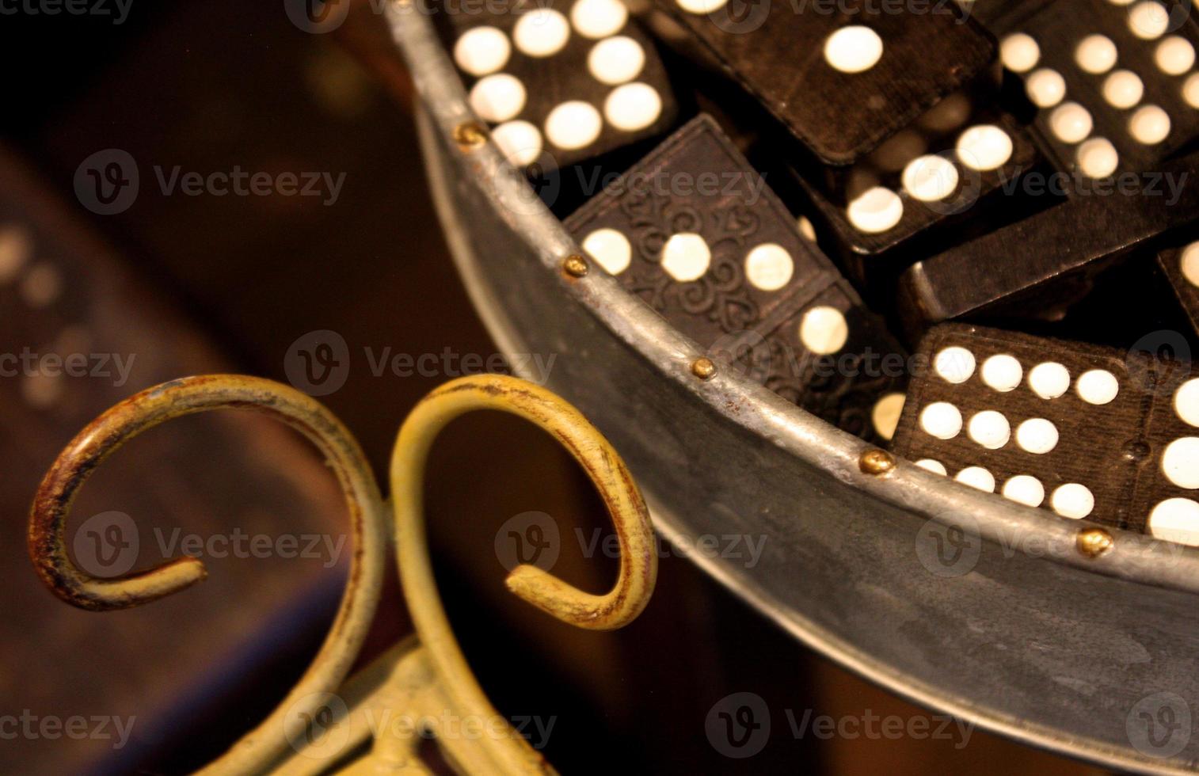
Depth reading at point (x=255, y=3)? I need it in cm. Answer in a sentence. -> It's 27.5 centimeters away.
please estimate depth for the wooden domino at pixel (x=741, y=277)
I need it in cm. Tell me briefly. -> Roughly 19.9 centimeters from the viewpoint.
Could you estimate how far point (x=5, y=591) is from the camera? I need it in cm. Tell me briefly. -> Maybe 21.2 centimeters.
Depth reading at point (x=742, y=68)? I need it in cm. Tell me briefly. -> Roughly 19.6 centimeters from the viewpoint.
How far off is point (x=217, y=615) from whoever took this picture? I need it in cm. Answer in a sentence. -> I'd say 21.1 centimeters.
